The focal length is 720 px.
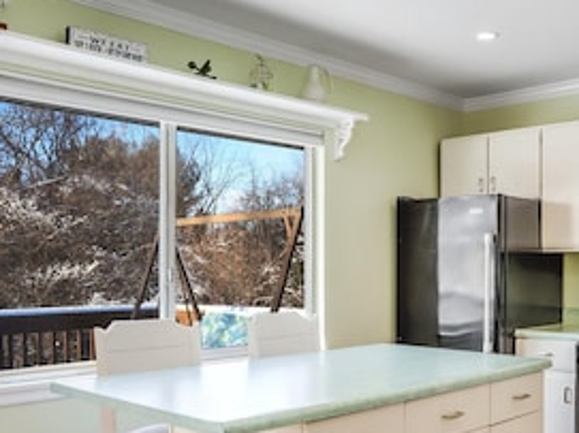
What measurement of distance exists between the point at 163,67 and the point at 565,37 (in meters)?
1.93

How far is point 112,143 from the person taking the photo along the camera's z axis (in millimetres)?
3381

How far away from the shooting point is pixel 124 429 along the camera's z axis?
10.5 feet

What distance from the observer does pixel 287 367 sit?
2581 millimetres

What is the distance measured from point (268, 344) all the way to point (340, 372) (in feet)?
2.13

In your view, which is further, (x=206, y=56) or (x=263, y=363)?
(x=206, y=56)

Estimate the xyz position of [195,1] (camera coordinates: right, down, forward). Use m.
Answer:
(-0.38, -0.92, 3.32)

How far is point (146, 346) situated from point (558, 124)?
2.66 m

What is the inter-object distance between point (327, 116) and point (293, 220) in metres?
0.61

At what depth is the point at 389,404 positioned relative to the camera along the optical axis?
79.1 inches

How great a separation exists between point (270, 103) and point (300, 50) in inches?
18.2

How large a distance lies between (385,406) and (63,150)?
1915mm

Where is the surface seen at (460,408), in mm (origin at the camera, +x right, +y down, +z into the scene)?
(560, 631, 2257)

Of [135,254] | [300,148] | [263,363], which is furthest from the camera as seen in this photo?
[300,148]

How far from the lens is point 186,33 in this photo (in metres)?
3.53

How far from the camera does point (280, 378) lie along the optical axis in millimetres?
2319

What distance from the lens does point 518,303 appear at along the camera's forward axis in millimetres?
3870

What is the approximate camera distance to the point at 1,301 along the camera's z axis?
3.07 meters

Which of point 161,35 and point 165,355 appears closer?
point 165,355

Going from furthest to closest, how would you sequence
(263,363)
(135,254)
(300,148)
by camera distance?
(300,148) > (135,254) > (263,363)

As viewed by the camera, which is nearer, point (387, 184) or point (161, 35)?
point (161, 35)

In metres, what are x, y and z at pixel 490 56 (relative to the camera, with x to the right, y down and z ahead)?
(1.11, -0.88, 3.88)

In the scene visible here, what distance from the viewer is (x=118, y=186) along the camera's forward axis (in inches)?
133
